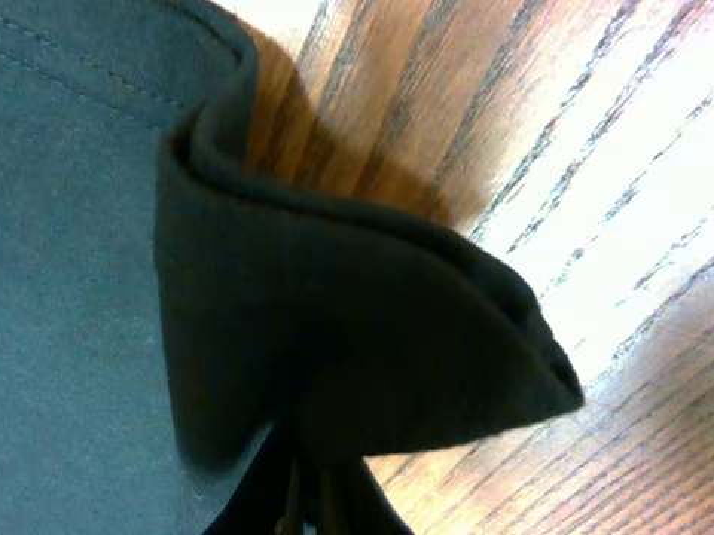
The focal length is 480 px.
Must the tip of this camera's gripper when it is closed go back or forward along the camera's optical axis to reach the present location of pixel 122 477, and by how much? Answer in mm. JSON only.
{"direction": "forward", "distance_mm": 39}

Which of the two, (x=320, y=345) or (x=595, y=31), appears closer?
(x=595, y=31)

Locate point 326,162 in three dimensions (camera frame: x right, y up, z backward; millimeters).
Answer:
(-6, 18, -85)

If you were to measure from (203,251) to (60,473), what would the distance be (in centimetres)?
10.2

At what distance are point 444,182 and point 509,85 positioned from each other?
1.8 centimetres

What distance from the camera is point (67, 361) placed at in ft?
0.371

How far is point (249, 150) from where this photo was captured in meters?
0.085

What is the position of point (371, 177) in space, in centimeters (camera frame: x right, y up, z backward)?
(0.2, 1.6, -8.6)

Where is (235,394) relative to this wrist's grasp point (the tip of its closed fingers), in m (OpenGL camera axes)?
(-0.016, 0.007, -0.008)

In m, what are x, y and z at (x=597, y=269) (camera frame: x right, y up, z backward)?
(0.043, 0.000, -0.091)

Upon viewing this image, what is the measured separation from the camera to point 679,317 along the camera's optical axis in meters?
0.095

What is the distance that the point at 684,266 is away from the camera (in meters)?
0.090

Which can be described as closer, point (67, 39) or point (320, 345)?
point (67, 39)

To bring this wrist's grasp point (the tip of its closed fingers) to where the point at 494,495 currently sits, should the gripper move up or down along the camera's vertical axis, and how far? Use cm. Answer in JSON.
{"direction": "down", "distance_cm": 2.2}

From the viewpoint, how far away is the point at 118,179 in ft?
0.287

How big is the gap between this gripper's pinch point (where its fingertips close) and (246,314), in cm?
2.8

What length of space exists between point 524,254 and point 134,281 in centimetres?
7.8

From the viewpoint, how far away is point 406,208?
0.289ft

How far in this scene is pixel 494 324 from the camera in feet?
0.300

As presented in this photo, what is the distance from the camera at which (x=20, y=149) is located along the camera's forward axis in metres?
0.086

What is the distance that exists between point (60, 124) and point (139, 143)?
0.015 metres

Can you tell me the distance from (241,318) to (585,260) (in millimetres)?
64

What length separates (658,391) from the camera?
104mm

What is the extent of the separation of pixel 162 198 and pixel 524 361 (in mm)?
74
